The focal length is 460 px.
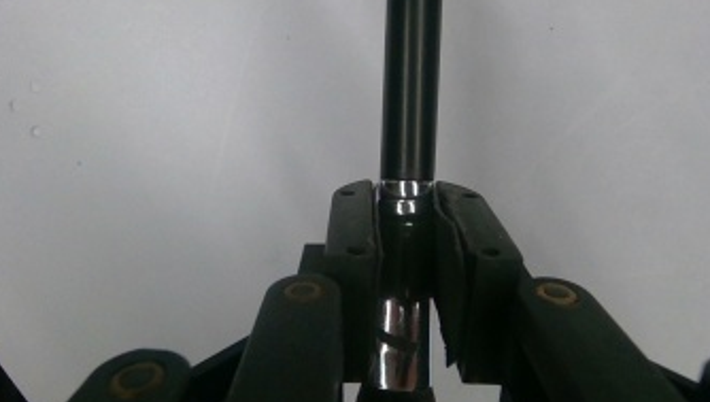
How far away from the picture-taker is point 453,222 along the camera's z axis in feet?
0.279

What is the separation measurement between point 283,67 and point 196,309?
3.47 inches

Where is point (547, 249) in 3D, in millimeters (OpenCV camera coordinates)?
(68, 17, 160)

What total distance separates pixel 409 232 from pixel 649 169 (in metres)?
0.119

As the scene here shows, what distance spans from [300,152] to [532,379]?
112 mm

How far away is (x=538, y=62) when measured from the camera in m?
0.158

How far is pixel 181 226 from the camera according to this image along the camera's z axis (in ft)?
0.522

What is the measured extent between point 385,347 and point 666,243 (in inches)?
5.09

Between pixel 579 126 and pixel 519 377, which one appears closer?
pixel 519 377

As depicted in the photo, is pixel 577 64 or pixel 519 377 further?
pixel 577 64

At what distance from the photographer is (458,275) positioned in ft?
0.249

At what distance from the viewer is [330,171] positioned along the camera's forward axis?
159 millimetres

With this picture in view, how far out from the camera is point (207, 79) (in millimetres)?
157

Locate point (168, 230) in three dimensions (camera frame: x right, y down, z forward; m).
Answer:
(-0.063, 0.010, 0.159)

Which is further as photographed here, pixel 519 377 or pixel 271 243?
pixel 271 243

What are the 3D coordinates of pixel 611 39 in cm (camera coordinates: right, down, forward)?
(8.9, -5.6, 15.8)

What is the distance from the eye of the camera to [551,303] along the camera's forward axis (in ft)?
0.223

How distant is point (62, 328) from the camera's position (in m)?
0.160

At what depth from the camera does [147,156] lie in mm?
158

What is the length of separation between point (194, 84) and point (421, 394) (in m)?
0.123
